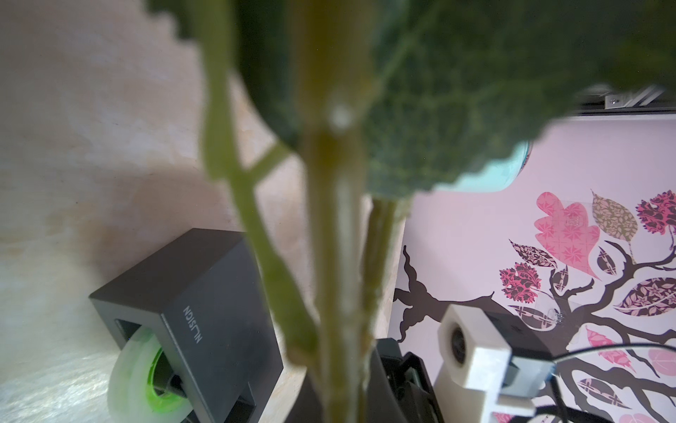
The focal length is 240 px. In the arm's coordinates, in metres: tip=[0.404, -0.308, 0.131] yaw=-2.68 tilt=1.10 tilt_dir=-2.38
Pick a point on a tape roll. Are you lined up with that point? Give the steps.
Tape roll: pixel (137, 404)
Where the gripper would land, going straight down: (181, 271)
Error right in the image ≈ -0.040 m
Error up in the image ≈ -0.034 m
Image right, in the arm's axes = (cos(yaw), sin(yaw)) = (cos(-2.68), sin(-2.68)) = (-0.895, -0.445)
Image up, in the arm's axes = (-sin(yaw), cos(yaw)) = (0.445, -0.895)
Move = error right × image right + error up × image up = -0.040 × (-0.895, -0.445) + (-0.034) × (0.445, -0.895) = (0.021, 0.048) m
Goal = tip + move = (0.404, -0.308) + (0.021, 0.048) = (0.425, -0.260) m
Distance to move = √(0.021² + 0.048²) = 0.052 m
Lined up (within 0.02 m)? 0.052 ≥ 0.02, so no
